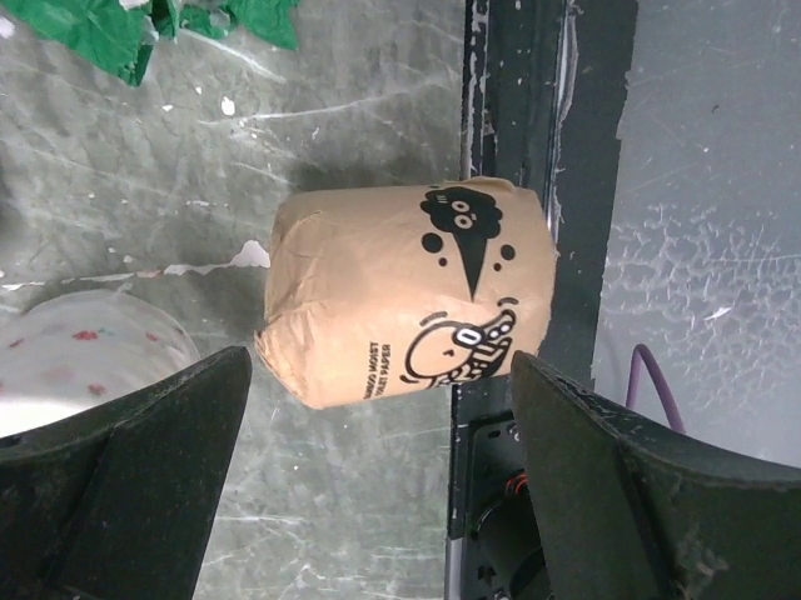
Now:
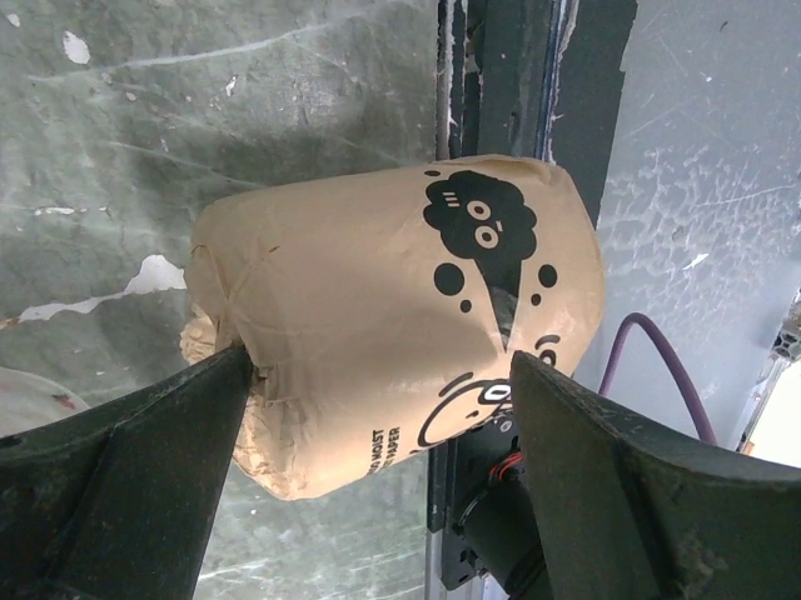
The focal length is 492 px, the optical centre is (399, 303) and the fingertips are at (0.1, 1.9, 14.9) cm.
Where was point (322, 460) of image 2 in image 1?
[328, 361]
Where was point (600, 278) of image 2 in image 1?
[554, 263]
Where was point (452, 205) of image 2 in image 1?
[441, 202]
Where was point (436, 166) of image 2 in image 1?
[439, 184]
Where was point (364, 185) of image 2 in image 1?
[385, 190]
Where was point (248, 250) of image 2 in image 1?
[299, 214]
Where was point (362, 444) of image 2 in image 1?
[361, 352]
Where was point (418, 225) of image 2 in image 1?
[415, 210]
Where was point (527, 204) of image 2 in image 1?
[497, 206]
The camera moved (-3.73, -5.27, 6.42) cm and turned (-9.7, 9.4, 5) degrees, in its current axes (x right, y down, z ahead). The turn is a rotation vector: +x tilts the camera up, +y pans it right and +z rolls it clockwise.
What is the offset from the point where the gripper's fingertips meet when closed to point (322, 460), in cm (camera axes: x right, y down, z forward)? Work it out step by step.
Same point in image 1: (328, 361)
Lens distortion: small
Without the rotation = (328, 361) rotated by (9.7, -9.4, -5) degrees = (245, 288)
Shift in y = 288 - 460 = -172 px
Pixels from centre = 288 - 303 = -15 px
Depth = (focal length * move down - pixels from centre * move ahead) / shift = (492 * (-5.27) - (-15) * 6.42) / (-172) = (-2592.84 - (-96.3)) / (-172) = -2496.54 / (-172) = 14.5 cm
Right of the camera = (x - centre x) * depth / focal length = (322 - 399) * 14.5 / 492 = -2.3 cm
Down from the camera = (y - centre y) * depth / focal length = (460 - 303) * 14.5 / 492 = 4.6 cm
From the fingertips = (right, down, depth) - fingertips = (-2.3, 4.6, 14.5) - (0.1, 1.9, 14.9) = (-2.4, 2.7, -0.4) cm
Between the fingers? maybe
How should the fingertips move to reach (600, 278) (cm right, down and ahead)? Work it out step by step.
Same point in image 1: (554, 263)
Lens distortion: small
Without the rotation = (554, 263) rotated by (9.7, -9.4, -5) degrees = (464, 170)
Shift in x = 464 - 600 = -136 px
Pixels from centre = 464 - 399 = 65 px
Depth = (focal length * move right - pixels from centre * move ahead) / shift = (492 * (-3.73) - 65 * 6.42) / (-136) = (-1835.16 - 417.3) / (-136) = -2252.46 / (-136) = 16.6 cm
Right of the camera = (x - centre x) * depth / focal length = (600 - 399) * 16.6 / 492 = 6.8 cm
Down from the camera = (y - centre y) * depth / focal length = (278 - 303) * 16.6 / 492 = -0.8 cm
From the fingertips = (right, down, depth) - fingertips = (6.8, -0.8, 16.6) - (0.1, 1.9, 14.9) = (6.7, -2.7, 1.7) cm
Between the fingers? no
